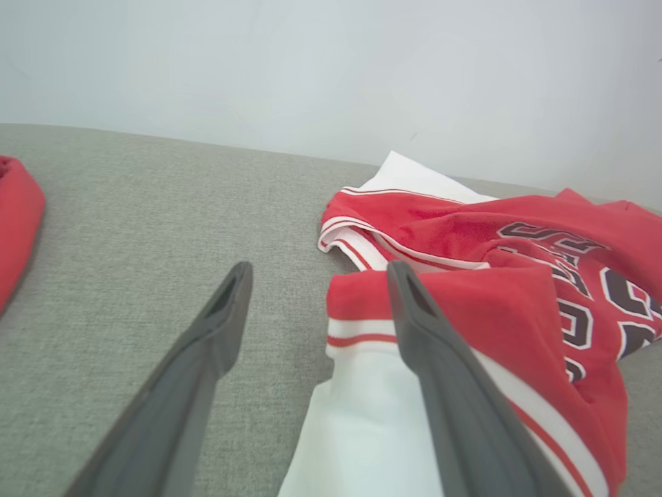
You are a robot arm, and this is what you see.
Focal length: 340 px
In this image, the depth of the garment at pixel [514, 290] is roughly 13.4 cm.
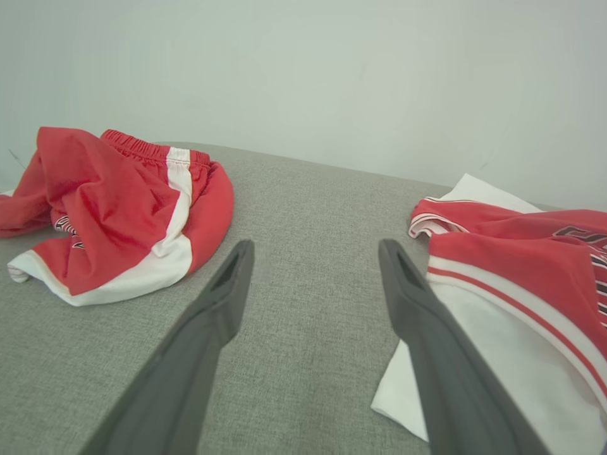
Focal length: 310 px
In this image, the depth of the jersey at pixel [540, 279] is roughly 17.6 cm.
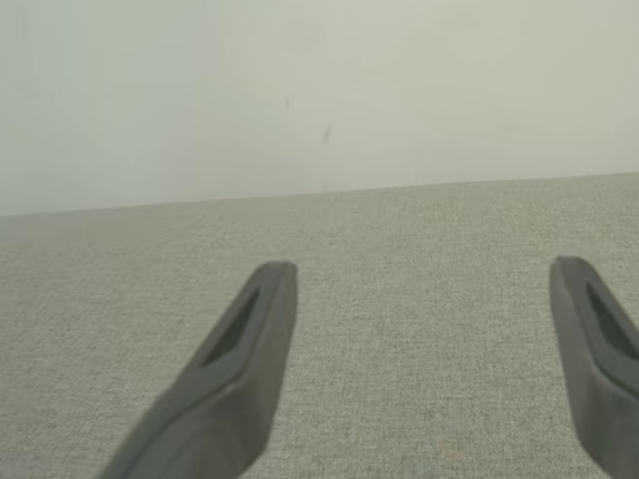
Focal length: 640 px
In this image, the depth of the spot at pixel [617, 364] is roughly 7.8 cm.
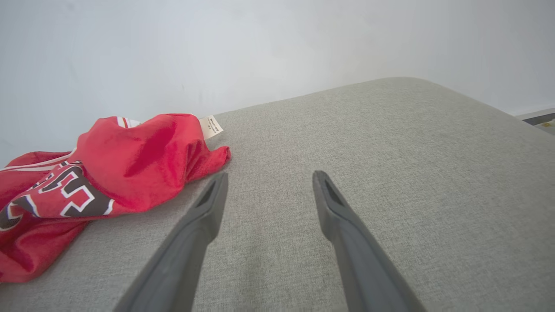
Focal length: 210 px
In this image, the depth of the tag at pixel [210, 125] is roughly 27.5 cm.
